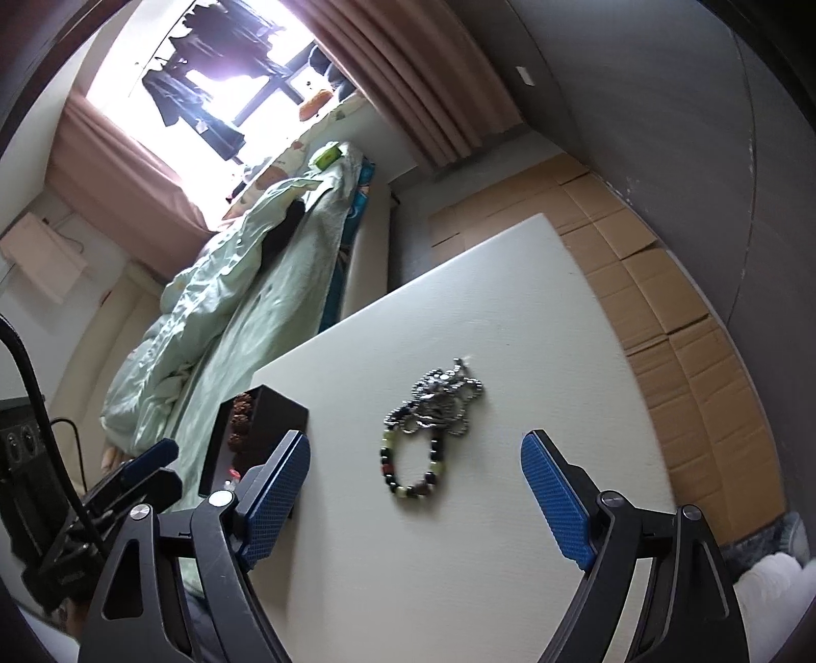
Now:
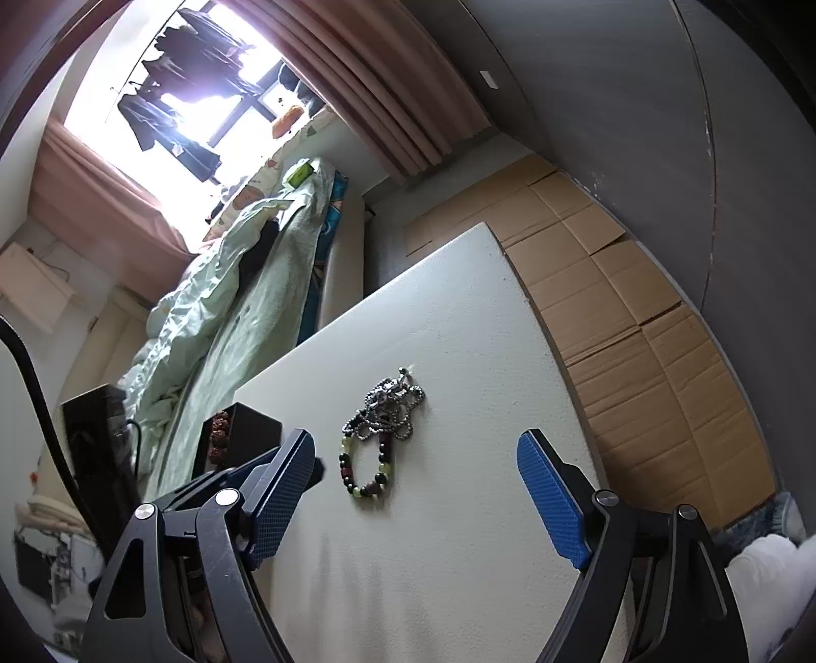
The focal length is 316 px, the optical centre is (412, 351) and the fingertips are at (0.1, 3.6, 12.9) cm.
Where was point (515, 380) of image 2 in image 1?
[585, 379]
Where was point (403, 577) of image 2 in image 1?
[452, 586]
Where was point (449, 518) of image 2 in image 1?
[510, 524]
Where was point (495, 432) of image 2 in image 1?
[563, 434]
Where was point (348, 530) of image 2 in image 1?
[387, 533]
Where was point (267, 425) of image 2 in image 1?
[293, 410]
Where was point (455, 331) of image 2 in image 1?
[517, 323]
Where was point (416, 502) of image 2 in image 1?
[472, 505]
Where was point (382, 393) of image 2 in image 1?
[438, 385]
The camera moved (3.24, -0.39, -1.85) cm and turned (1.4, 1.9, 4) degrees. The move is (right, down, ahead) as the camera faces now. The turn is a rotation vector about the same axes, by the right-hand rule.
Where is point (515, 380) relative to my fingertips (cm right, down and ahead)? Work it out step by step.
In image 1: (585, 379)
Lens distortion: too large to triangulate
Depth: about 17.9 cm
Right of the camera: about 6.1 cm
Down from the camera: about 1.7 cm
Offset = (right, down, depth) - fingertips = (6.1, 1.7, 17.9) - (0.1, 3.6, 12.9) = (6.0, -1.9, 5.0) cm
If I closed now, would that point be between the fingertips? no
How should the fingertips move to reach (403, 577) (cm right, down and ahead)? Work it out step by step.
In image 1: (452, 586)
Lens distortion: too large to triangulate
Depth: about 15.6 cm
Right of the camera: about -0.5 cm
Down from the camera: about 13.8 cm
Offset = (right, down, depth) - fingertips = (-0.5, 13.8, 15.6) - (0.1, 3.6, 12.9) = (-0.6, 10.2, 2.7) cm
If I closed now, would that point be between the fingertips? no
